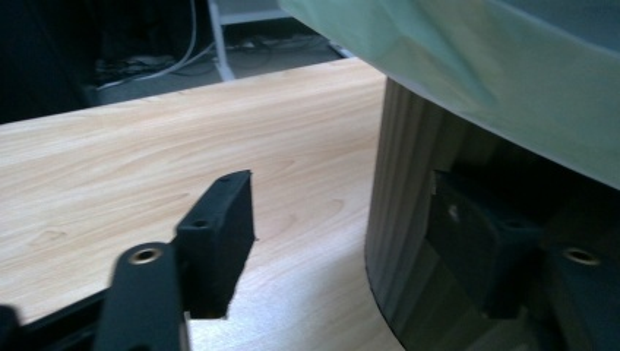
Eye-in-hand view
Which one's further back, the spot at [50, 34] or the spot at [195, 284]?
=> The spot at [50, 34].
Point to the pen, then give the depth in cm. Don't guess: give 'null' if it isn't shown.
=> null
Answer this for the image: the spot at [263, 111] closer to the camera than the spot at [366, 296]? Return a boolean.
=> False
